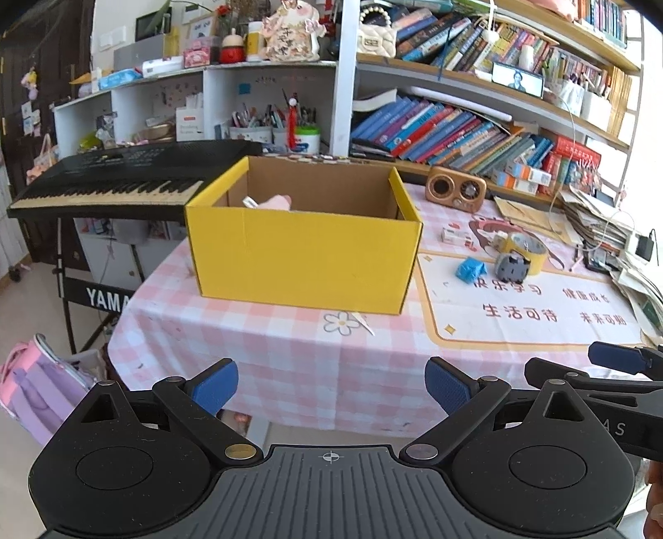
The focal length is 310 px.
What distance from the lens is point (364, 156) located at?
78.1 centimetres

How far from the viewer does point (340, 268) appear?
0.313 metres

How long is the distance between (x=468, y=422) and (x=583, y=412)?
0.038m

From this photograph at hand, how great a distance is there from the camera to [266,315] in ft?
1.095

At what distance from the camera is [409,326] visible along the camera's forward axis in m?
0.337

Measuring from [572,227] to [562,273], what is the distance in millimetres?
327

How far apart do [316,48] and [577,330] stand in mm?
796

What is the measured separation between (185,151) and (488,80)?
84.1 centimetres

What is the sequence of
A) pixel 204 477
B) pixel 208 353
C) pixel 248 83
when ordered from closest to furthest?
pixel 204 477 < pixel 208 353 < pixel 248 83

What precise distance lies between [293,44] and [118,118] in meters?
0.688

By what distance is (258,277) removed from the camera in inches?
12.82

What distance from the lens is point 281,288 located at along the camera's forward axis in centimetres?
33.3

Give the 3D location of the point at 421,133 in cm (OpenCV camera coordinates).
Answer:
(24.9, -42.7, 76.7)

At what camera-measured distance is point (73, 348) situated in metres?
0.981

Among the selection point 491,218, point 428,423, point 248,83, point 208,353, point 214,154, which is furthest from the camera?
point 248,83

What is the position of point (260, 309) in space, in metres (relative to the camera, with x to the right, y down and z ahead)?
(-0.081, 0.025, 0.341)

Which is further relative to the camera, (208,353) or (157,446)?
(208,353)

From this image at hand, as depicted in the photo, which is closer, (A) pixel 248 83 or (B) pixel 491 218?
(B) pixel 491 218

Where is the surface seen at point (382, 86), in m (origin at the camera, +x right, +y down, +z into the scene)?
(0.161, -0.644, 0.840)

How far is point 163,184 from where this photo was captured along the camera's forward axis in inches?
24.69

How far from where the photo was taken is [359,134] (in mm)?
789

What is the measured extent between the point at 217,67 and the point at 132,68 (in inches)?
14.83
